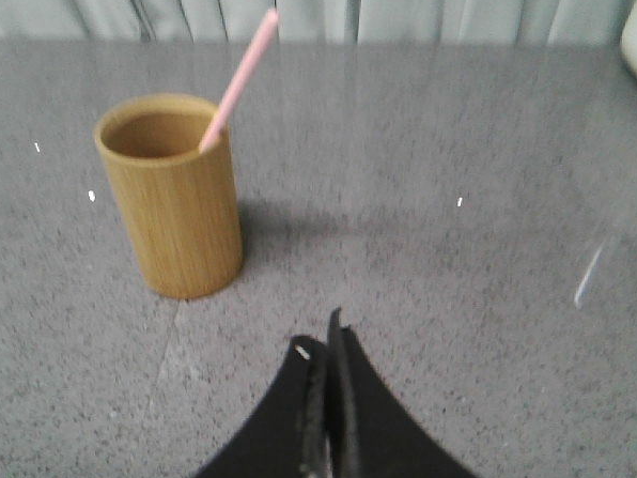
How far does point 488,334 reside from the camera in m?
0.377

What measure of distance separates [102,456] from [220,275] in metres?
0.139

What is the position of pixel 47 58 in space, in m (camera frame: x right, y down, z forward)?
(-0.350, -0.233, 0.679)

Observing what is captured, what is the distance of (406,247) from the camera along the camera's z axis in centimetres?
43.8

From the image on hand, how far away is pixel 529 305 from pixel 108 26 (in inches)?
25.32

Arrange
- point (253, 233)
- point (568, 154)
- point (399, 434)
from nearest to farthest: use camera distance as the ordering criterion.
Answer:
point (399, 434) → point (253, 233) → point (568, 154)

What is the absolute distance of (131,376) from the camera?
0.354 m

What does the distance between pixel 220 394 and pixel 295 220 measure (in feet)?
0.556

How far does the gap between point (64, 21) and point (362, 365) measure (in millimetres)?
780

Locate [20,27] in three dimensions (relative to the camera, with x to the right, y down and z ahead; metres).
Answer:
(-0.409, -0.291, 0.722)

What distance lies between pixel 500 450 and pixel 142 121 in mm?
312

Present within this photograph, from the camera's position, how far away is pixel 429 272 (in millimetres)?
418

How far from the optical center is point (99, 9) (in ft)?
2.294

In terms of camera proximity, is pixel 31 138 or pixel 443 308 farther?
pixel 31 138

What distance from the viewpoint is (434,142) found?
0.544 m

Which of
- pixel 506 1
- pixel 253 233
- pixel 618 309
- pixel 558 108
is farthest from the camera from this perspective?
pixel 506 1

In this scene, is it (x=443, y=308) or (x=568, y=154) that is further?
(x=568, y=154)

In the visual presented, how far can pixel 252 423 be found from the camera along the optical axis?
0.079 m

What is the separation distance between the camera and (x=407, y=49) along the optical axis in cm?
69.8

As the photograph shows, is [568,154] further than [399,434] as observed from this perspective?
Yes

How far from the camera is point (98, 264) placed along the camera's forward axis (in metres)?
0.425

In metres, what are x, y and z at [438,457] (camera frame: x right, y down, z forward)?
(0.016, 0.028, 0.070)

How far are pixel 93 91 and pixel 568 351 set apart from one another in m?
0.563
